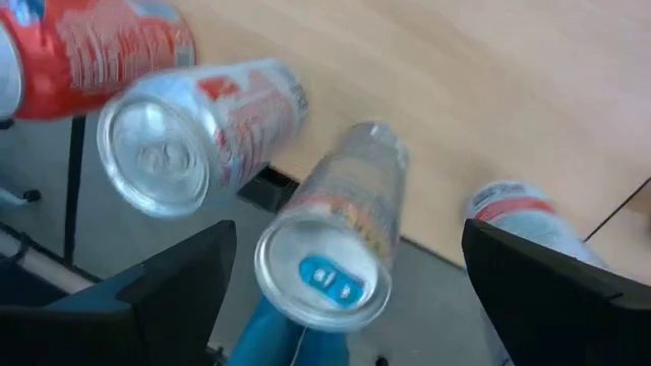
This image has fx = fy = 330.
<question>Which way do you tap the silver canned beverage @ x=195, y=128, right or left in this view, to close the gap between it and the red can @ x=79, y=45?</question>
<answer>left</answer>
<question>Seen from the wrist camera, if a straight sideways move brings the gripper against the silver canned beverage @ x=195, y=128, which side of the silver canned beverage @ x=195, y=128, left or right, stays untouched?</question>
<answer>left</answer>
<question>If the items were numbered upward starting from the bottom of the picture, which of the red can @ x=79, y=45 or the silver canned beverage @ x=195, y=128 gets the larger number?</question>
<answer>the red can</answer>
